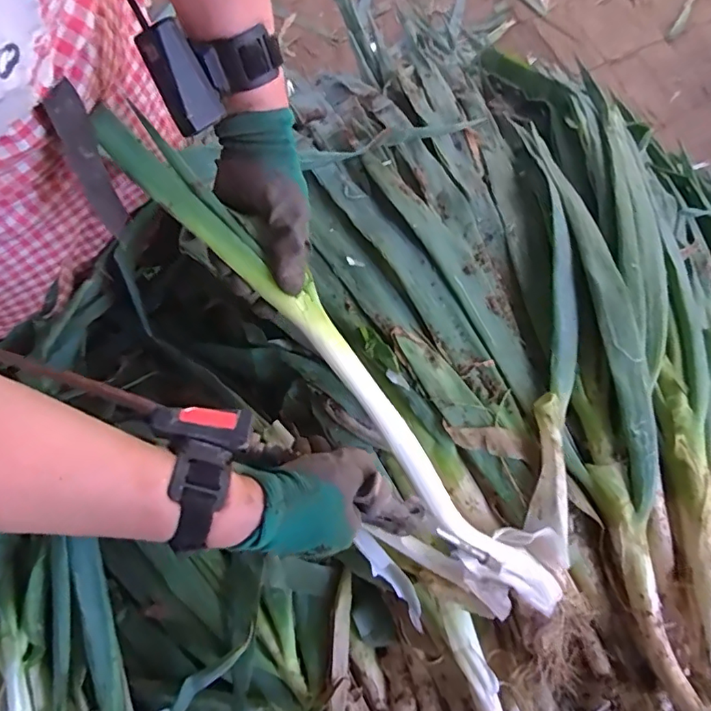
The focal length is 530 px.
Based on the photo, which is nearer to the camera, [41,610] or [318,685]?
[318,685]

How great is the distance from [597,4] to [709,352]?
4.788ft

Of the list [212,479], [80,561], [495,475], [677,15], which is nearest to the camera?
[212,479]

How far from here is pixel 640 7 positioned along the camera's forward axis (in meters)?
1.586

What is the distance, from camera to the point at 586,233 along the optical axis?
1.960 ft

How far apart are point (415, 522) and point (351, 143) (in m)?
0.438

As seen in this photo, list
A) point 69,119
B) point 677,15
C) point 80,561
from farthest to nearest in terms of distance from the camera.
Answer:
point 677,15 > point 80,561 > point 69,119

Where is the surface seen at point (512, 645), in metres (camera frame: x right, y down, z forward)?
(0.170, 0.313, 0.574)

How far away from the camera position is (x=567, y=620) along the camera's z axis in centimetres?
53.1

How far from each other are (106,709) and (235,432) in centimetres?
54.0

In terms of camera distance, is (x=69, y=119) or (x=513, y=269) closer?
(x=69, y=119)

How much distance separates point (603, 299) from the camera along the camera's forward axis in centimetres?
57.2

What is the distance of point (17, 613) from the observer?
70.4 centimetres

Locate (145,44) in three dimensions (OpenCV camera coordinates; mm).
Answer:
(-143, -211, 360)

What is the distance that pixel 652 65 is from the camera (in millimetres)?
1511

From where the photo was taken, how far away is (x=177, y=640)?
0.679m

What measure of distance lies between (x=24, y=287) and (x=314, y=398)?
344 mm

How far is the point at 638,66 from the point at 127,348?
5.257 ft

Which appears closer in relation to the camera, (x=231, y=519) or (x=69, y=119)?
(x=231, y=519)

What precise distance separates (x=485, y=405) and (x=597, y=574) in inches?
8.34

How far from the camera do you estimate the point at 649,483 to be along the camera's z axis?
53.6 centimetres

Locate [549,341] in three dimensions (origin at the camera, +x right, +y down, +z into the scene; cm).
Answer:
(21.1, -1.5, 57.5)

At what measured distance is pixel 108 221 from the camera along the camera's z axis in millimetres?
440
